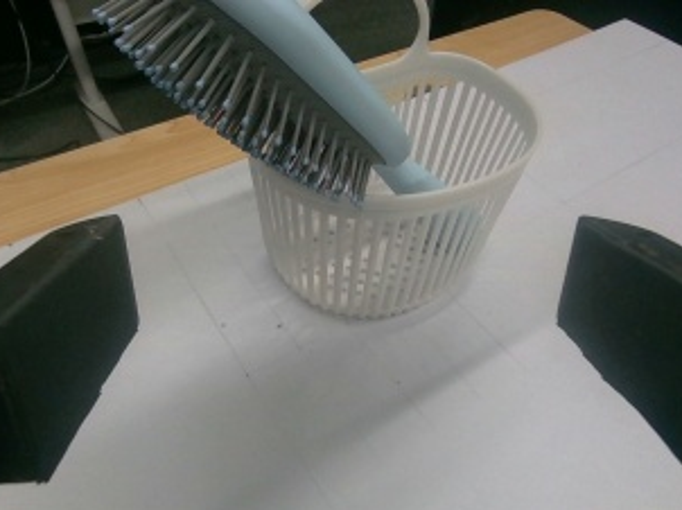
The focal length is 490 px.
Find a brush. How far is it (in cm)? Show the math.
Location: (240, 57)
Edges: (228, 139), (329, 38)
Apparent size = √((329 - 228)² + (139 - 38)²) = 143 px
Physical size ≈ 4.2 cm
Distance = focal length × physical size / apparent size = 490 × 4.2 / 143 = 14.4 cm
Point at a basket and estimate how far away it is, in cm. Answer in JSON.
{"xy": [366, 258], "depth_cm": 22.9}
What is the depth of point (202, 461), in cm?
21.4
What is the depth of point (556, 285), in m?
0.28
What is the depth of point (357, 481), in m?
0.21
